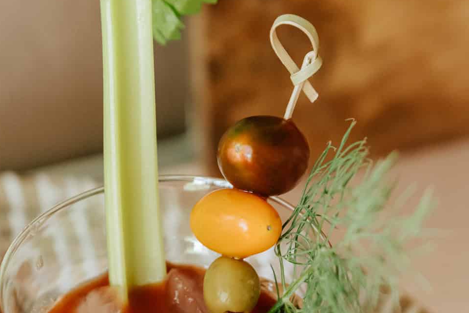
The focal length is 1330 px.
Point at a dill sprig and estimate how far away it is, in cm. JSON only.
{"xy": [342, 243], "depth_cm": 33.0}
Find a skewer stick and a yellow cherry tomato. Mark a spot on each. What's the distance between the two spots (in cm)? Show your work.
Skewer stick: pixel (292, 65), depth ≈ 33.6 cm
Yellow cherry tomato: pixel (236, 222), depth ≈ 34.4 cm
Difference across the image ≈ 4.2 cm
Depth difference = 34.4 - 33.6 = 0.8 cm
Total distance = √(difference across the image² + depth difference²) = √(4.2² + 0.8²) = 4.3 cm
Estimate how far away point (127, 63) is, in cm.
34.5
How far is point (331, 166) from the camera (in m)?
0.340
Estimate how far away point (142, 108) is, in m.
0.350
